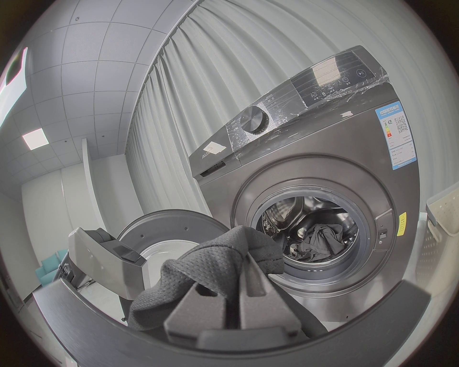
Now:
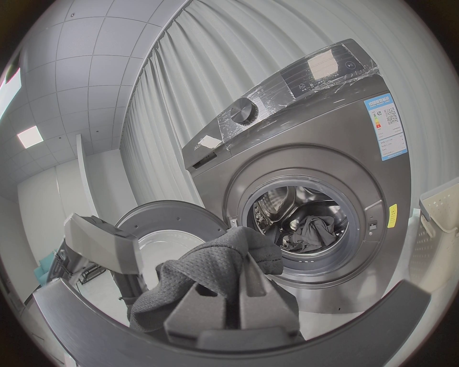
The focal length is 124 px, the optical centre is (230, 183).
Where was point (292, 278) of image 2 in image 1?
[299, 288]
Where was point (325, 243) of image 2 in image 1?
[334, 252]
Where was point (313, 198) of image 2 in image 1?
[320, 205]
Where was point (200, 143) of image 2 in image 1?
[208, 151]
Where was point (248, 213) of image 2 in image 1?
[257, 223]
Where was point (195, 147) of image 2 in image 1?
[203, 156]
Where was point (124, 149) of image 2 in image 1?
[130, 155]
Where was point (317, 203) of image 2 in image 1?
[325, 210]
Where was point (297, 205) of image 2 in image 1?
[305, 213]
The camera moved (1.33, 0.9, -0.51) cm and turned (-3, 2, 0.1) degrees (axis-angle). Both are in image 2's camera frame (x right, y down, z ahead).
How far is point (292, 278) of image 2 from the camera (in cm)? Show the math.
Same point in image 1: (299, 288)
Lens distortion: too large to triangulate
Estimated depth: about 33.5 cm
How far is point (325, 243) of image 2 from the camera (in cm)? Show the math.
Same point in image 1: (334, 252)
Lens distortion: too large to triangulate
Estimated depth: about 38.3 cm
